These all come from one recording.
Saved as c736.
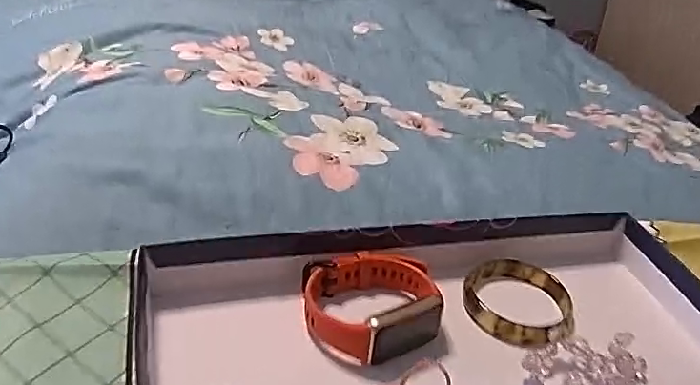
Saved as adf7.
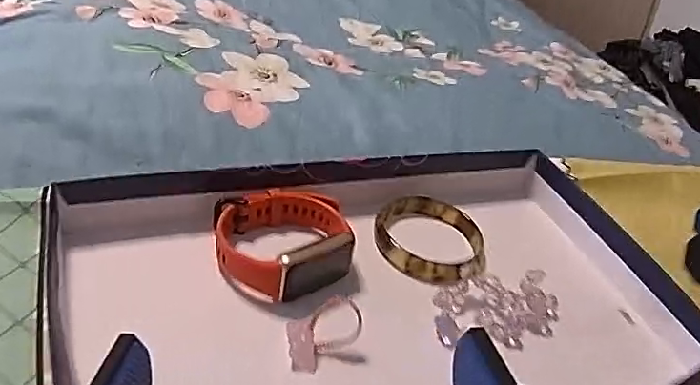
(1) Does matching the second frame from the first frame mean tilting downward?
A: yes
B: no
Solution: A
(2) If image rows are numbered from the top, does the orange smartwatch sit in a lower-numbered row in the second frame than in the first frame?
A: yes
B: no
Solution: A
